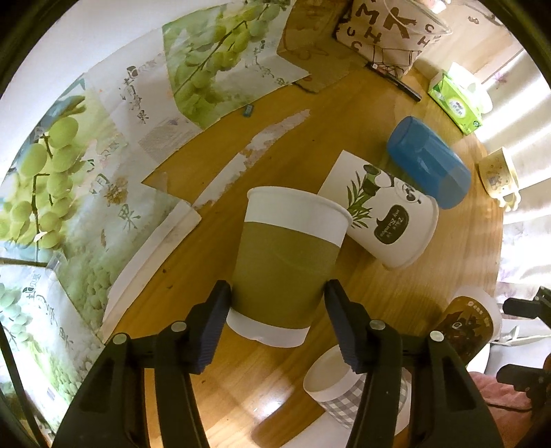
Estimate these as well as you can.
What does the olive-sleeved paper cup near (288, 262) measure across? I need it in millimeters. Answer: approximately 52 millimeters
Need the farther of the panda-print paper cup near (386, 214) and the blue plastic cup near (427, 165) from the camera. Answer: the blue plastic cup
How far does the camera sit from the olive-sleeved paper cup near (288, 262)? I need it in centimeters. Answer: approximately 10.1 centimeters
